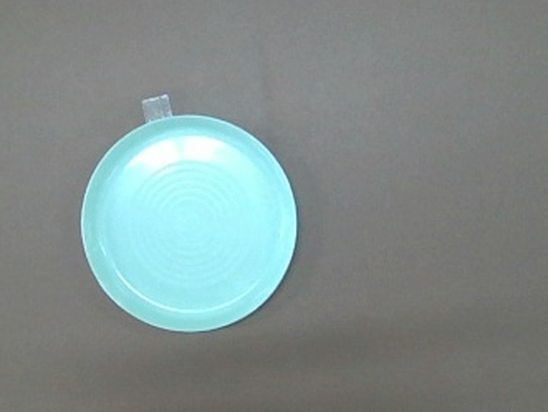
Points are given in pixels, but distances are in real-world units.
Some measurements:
- est. distance the point at (300, 80) to the point at (225, 42): 0.071 m
- estimated depth of the point at (111, 297): 0.540 m
- Distance (the point at (169, 143), the point at (111, 297)): 0.142 m
- the point at (57, 17) z-depth: 0.553 m
- depth at the point at (169, 143): 0.551 m
- lens-to-point at (225, 42) distance: 0.557 m
- the point at (201, 209) camera distance: 0.553 m
